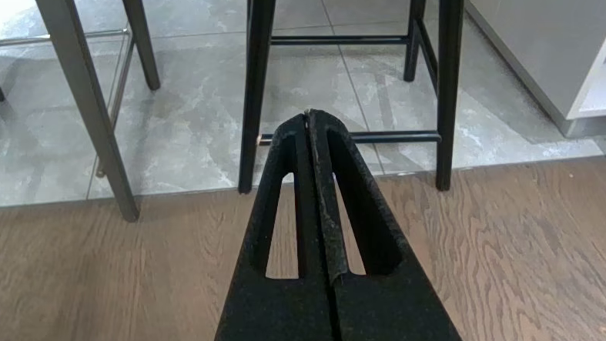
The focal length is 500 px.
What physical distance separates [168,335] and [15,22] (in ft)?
3.778

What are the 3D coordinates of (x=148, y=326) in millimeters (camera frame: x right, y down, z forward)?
(-247, 250, 792)

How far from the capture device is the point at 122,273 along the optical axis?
852mm

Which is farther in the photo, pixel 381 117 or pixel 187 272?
pixel 381 117

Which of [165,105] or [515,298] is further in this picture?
[165,105]

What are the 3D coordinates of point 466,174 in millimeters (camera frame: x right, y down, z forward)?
(328, 7, 1033)

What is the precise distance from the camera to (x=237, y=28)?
4.628ft

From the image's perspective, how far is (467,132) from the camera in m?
1.119

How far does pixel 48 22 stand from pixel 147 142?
18.28 inches

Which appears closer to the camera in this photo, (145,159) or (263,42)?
(263,42)

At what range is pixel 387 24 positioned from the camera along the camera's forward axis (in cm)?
145.4

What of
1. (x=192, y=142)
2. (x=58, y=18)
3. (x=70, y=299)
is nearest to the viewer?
(x=58, y=18)

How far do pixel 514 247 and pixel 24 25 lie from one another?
141.7cm

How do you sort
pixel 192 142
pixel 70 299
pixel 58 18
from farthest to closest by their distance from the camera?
1. pixel 192 142
2. pixel 70 299
3. pixel 58 18

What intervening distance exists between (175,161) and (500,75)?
823 mm

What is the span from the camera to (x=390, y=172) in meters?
1.030

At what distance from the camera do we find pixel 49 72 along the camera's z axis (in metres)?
1.245

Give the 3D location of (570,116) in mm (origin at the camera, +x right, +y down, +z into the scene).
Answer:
(516, -105, 994)

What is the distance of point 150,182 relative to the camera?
99.5cm

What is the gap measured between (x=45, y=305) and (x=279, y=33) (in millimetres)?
927

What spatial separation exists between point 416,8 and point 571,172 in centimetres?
46.4

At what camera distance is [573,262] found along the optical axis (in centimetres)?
90.0

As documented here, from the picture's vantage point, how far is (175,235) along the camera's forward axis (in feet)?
2.981
